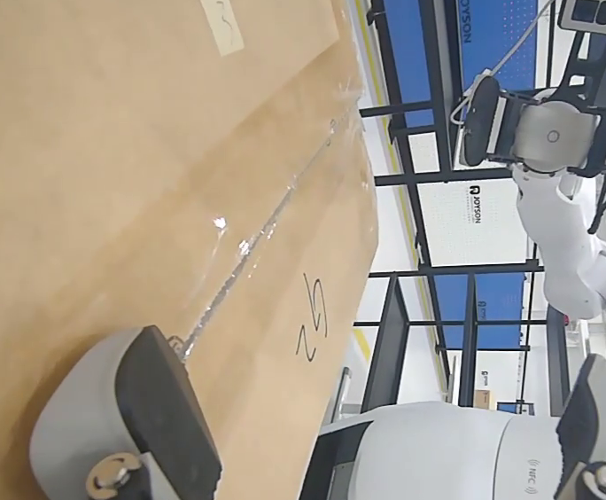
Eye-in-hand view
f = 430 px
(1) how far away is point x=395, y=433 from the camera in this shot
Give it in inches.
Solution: The camera is 21 inches from point x=395, y=433.
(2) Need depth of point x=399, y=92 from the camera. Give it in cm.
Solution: Estimated at 300 centimeters.
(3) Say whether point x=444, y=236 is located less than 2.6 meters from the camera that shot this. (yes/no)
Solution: no
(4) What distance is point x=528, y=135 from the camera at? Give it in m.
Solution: The camera is 0.33 meters from point x=528, y=135.
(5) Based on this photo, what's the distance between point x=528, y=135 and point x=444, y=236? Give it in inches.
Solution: Roughly 134 inches.
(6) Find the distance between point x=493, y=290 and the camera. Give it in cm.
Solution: 321 centimeters, roughly.
